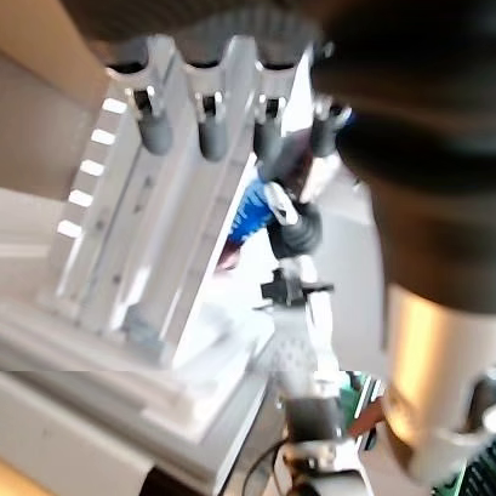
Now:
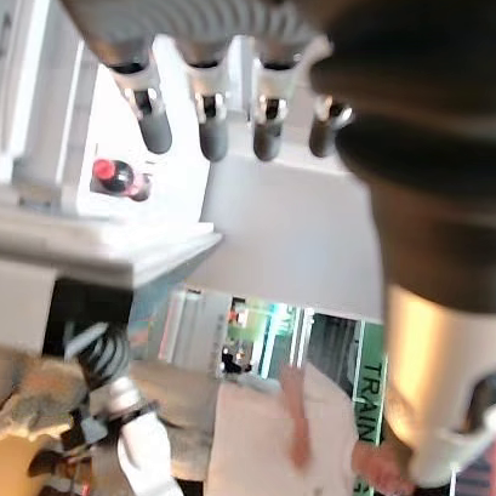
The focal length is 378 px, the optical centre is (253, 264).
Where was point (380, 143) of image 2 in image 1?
on the gripper
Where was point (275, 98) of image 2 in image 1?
on the gripper
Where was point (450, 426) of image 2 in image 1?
on the gripper
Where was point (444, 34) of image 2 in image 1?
on the gripper
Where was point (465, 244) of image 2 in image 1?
on the gripper
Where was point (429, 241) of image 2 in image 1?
on the gripper
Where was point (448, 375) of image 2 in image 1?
on the gripper
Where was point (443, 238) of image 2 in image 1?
on the gripper
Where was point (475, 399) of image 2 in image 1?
on the gripper
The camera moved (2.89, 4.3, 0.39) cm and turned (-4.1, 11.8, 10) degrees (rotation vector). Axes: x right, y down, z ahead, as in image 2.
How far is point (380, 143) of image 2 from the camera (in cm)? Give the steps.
Same point in image 1: it moves with the camera, so can't triangulate
Depth ≈ 6.0 cm
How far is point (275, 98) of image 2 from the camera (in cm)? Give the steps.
Same point in image 1: it moves with the camera, so can't triangulate
Depth ≈ 16.0 cm
